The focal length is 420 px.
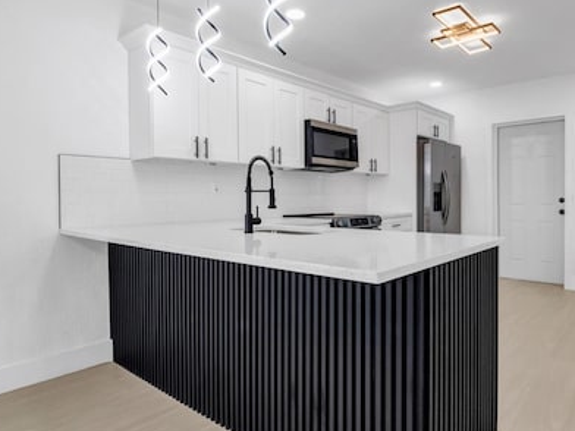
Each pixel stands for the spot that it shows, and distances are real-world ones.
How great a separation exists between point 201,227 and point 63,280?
3.19 ft

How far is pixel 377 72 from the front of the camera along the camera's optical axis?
478cm

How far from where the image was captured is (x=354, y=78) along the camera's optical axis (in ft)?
16.6

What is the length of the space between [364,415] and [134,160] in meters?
2.55

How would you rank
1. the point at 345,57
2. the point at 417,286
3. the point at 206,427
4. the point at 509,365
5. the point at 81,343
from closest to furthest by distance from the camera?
the point at 417,286 < the point at 206,427 < the point at 509,365 < the point at 81,343 < the point at 345,57

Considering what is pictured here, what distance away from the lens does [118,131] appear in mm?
3224

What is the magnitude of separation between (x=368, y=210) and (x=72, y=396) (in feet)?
11.8

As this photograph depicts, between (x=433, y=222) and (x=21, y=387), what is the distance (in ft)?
12.9

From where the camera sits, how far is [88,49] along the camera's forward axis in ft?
10.1

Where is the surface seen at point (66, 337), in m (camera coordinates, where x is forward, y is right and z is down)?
(3.06, -1.42, 0.80)

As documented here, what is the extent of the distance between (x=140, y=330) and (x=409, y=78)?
3.98 meters

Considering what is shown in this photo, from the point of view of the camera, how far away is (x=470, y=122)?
17.9 ft

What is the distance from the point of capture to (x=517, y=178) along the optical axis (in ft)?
17.1

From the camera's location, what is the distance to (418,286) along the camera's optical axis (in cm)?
128

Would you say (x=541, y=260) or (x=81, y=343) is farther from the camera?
(x=541, y=260)

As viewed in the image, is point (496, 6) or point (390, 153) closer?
point (496, 6)

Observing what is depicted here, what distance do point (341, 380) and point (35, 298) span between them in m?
2.29

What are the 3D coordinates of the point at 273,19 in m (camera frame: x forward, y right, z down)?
(3.51, -0.09, -1.60)

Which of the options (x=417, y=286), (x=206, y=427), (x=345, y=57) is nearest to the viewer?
(x=417, y=286)

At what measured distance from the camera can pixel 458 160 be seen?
17.2 ft

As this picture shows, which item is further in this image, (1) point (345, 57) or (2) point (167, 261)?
(1) point (345, 57)

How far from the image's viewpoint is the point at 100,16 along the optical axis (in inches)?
123

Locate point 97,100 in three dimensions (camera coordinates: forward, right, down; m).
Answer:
(3.13, -1.26, -0.79)
